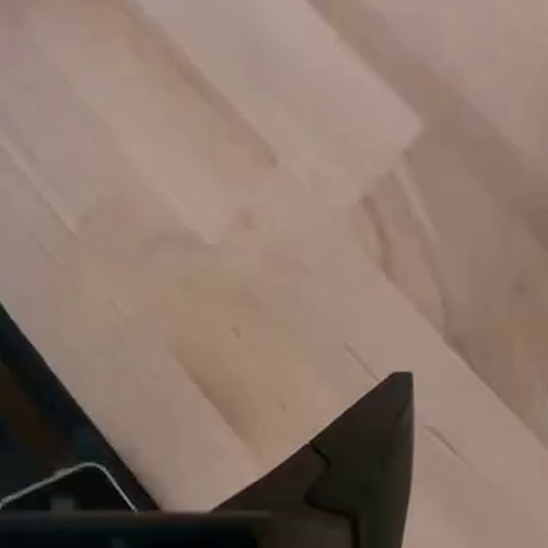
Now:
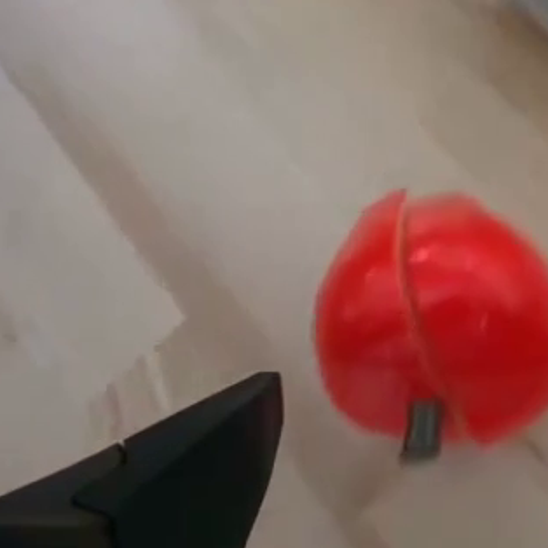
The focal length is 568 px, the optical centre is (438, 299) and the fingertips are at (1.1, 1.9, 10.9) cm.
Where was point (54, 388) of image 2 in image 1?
[319, 199]
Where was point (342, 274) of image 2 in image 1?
out of view
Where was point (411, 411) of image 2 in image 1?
out of view
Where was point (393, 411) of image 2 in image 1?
out of view
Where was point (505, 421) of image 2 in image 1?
out of view
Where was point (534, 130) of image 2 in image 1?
out of view
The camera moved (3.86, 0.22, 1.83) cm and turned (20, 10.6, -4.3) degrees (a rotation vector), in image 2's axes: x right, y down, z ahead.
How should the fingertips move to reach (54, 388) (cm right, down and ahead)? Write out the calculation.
Match in image 1: (319, 199)
Lens distortion: small
With the camera's turn undone = (319, 199) rotated by (-20, -10.6, 4.3) degrees = (204, 386)
Parallax in x = 204 − 54 = 150 px
Pixels from centre = 204 − 438 = -234 px
Depth = (focal length × move right − pixels from centre × move ahead) ÷ parallax = (568 × 3.86 − (-234) × 1.83) ÷ 150 = (2192.48 − (-428.22)) ÷ 150 = 2620.7 ÷ 150 = 17.5 cm
Right of the camera ≈ -12.0 cm
Down from the camera ≈ 2.8 cm
Offset = (right, down, depth) − fingertips = (-12.0, 2.8, 17.5) − (1.1, 1.9, 10.9) = (-13.1, 0.9, 6.6) cm
Would the fingertips close on that exact spot? no
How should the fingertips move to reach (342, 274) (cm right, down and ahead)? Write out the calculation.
Match in image 1: out of view, so can't triangulate
Depth ≈ 11.9 cm
Right of the camera = (x − centre x) × depth ÷ focal length = (342 − 438) × 11.9 ÷ 568 = -2.0 cm
Down from the camera = (y − centre y) × depth ÷ focal length = (274 − 299) × 11.9 ÷ 568 = -0.5 cm
Offset = (right, down, depth) − fingertips = (-2.0, -0.5, 11.9) − (1.1, 1.9, 10.9) = (-3.1, -2.4, 1.0) cm
Would the fingertips close on that exact spot? no
